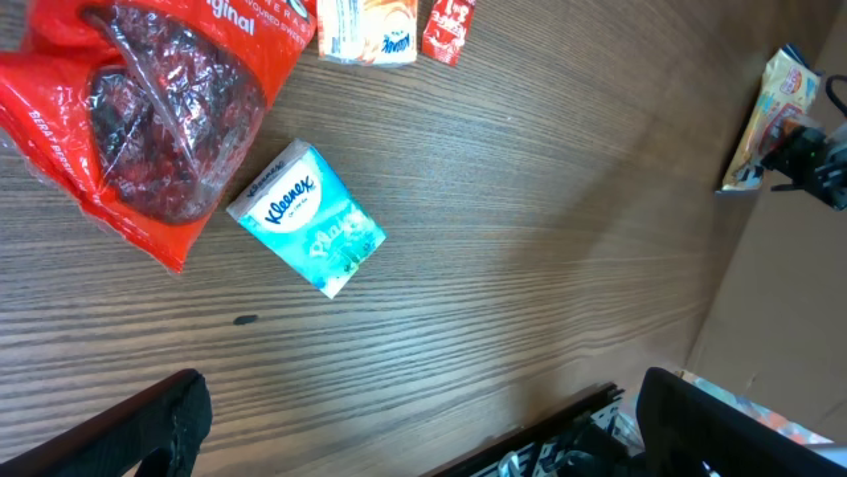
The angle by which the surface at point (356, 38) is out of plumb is 73 degrees.
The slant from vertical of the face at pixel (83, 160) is 75 degrees.
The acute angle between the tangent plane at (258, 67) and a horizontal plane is 27 degrees.
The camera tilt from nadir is 44 degrees.
